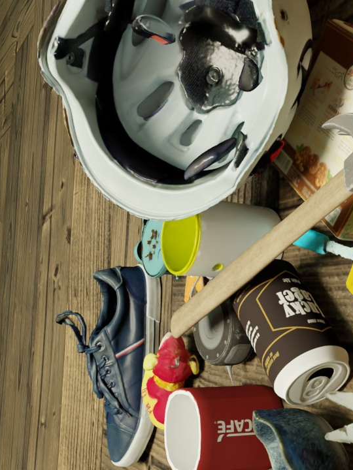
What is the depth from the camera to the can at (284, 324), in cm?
55.2
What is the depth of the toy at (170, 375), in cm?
76.9
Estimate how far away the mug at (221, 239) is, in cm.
63.2
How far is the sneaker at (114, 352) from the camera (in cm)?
86.8
